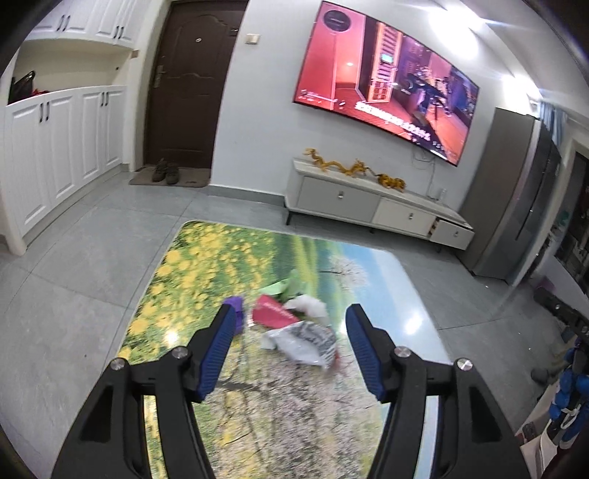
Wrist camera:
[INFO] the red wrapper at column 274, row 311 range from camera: 32.7 cm
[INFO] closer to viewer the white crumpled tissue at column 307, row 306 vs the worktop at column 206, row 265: the white crumpled tissue
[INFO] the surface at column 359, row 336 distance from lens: 9.4 cm
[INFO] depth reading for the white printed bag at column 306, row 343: 29.3 cm
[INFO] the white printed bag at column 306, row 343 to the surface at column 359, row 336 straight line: 21.9 cm
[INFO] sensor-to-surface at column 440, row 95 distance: 119.3 cm
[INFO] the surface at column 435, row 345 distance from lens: 36.3 cm
